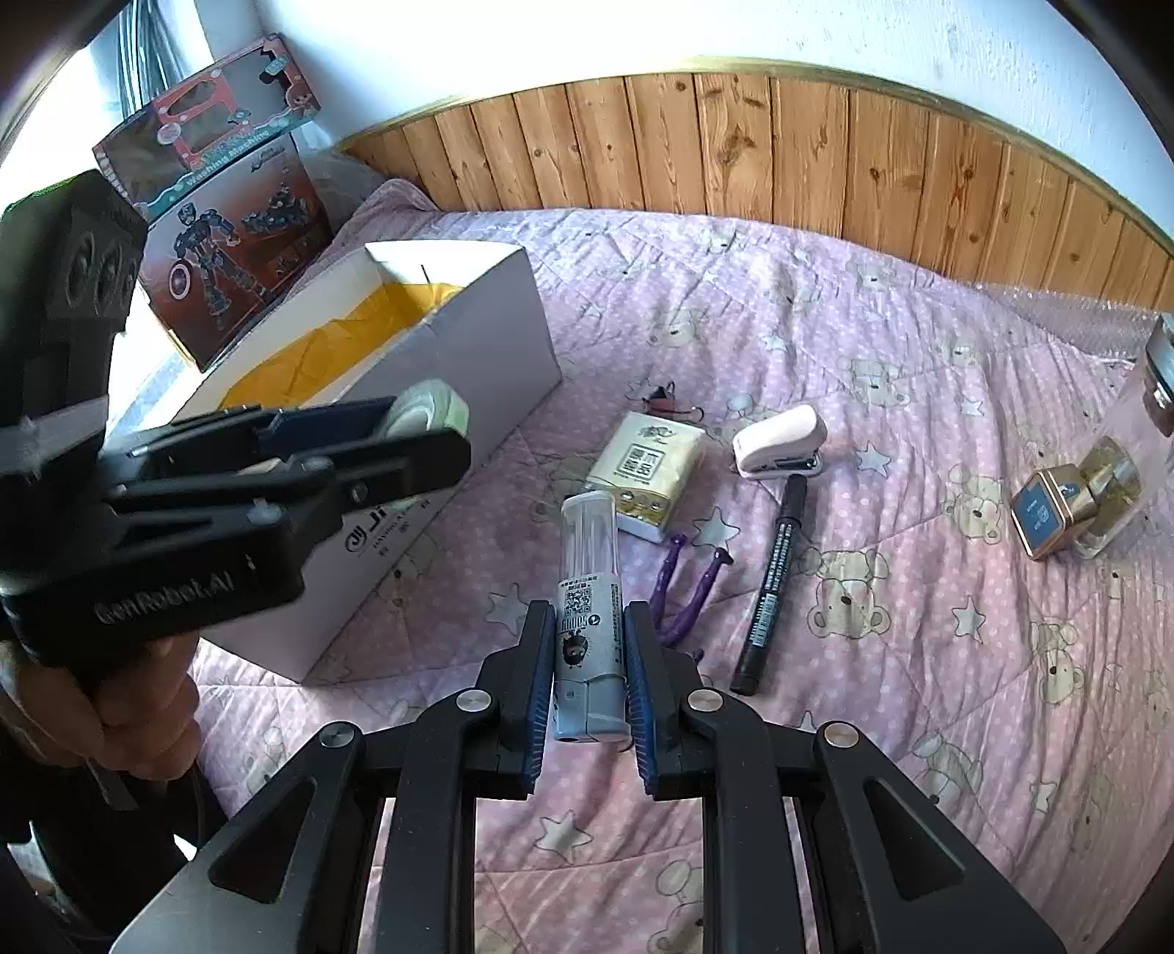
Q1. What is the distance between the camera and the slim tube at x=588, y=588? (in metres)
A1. 0.122 m.

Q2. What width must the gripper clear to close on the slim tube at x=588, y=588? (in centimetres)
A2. 1.7 cm.

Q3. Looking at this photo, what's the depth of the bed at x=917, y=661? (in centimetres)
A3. 18.3 cm.

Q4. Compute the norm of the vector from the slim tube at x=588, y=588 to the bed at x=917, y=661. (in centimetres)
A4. 19.9 cm.

